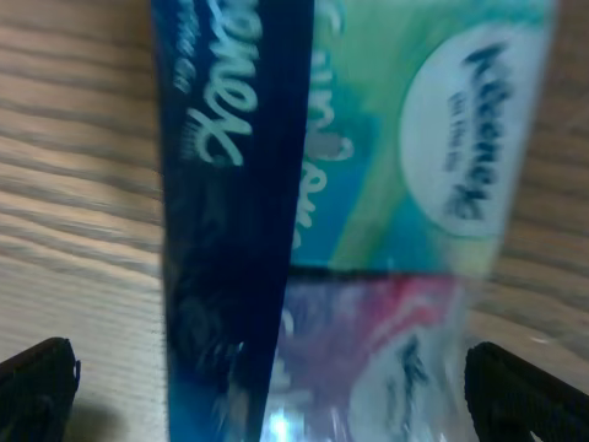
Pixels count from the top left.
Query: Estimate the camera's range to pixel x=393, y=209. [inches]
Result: Maybe 2.8 inches.
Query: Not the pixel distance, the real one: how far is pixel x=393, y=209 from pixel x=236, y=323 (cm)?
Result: Straight line: 3.7 centimetres.
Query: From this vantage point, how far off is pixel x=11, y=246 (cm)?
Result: That's 13.9 centimetres.
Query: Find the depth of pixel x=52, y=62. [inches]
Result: Close to 4.9 inches.
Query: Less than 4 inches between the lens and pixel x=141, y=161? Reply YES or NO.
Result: NO
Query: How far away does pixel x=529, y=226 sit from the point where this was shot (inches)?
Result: Estimated at 5.2 inches.
